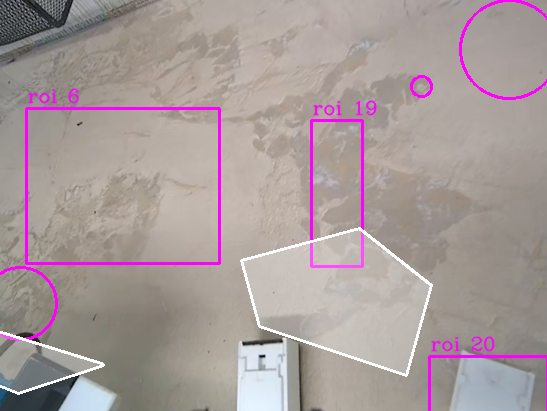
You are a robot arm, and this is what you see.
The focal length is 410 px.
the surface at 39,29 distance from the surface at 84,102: 9 centimeters
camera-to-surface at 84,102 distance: 45 centimeters
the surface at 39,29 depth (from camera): 38 centimeters
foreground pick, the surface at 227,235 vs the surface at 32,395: The surface at 32,395
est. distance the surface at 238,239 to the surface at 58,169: 25 centimeters
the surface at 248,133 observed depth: 32 centimeters
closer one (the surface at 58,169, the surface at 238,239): The surface at 238,239
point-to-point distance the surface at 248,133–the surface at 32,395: 21 centimeters
